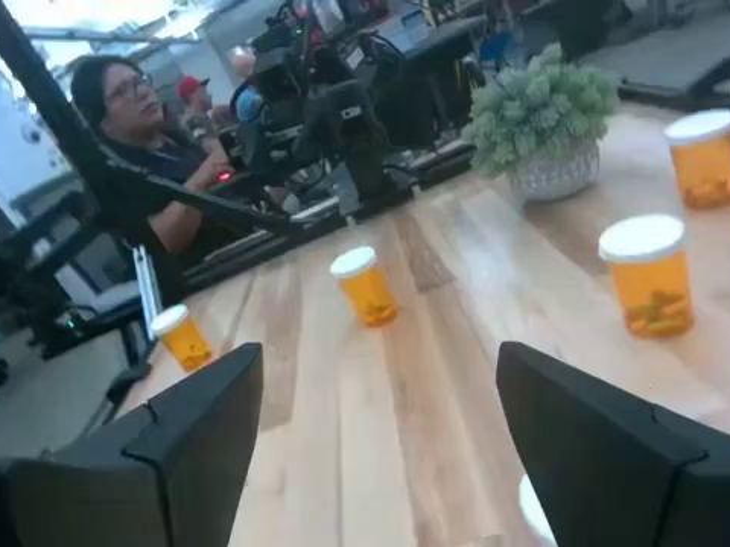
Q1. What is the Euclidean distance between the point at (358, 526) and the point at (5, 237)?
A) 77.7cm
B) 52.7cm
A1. A

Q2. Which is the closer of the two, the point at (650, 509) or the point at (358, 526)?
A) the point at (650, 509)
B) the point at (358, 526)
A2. A

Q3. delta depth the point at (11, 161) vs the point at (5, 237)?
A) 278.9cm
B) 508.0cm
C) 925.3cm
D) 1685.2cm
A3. A

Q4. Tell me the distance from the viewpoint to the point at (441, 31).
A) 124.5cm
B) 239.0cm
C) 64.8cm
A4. A

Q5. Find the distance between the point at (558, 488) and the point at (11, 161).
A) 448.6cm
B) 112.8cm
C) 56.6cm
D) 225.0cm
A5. A

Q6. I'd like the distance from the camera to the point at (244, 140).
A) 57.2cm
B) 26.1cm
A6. A

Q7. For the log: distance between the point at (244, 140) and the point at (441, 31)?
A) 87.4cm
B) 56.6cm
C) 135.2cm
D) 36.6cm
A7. A

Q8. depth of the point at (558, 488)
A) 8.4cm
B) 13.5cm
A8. A

